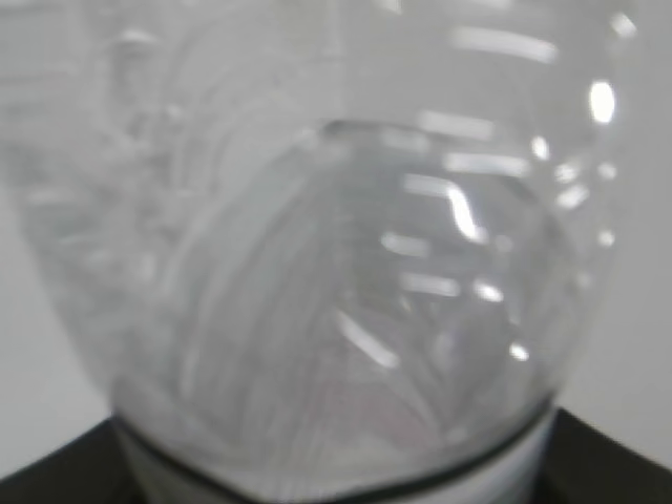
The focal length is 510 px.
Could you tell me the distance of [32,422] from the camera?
25.2cm

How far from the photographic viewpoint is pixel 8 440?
24.7cm
